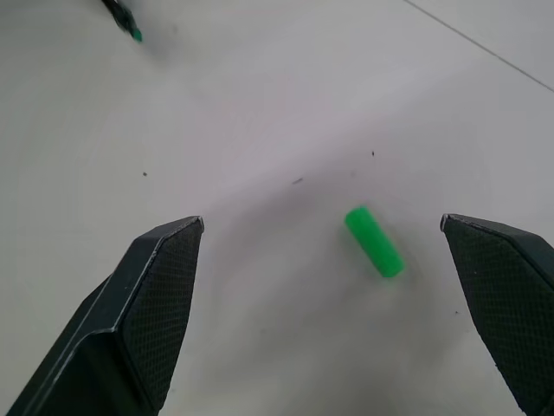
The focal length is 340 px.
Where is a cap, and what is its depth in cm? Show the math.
Pixel: (375, 242)
Edges: (352, 210), (396, 274)
Apparent span = √((396 − 352)² + (274 − 210)²) = 78 px
True span ≈ 3.5 cm
Distance = focal length × true span / apparent span = 340 × 3.5 / 78 = 15.3 cm
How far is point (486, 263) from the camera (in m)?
0.08
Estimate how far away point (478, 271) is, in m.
0.08
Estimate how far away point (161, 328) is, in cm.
6.9
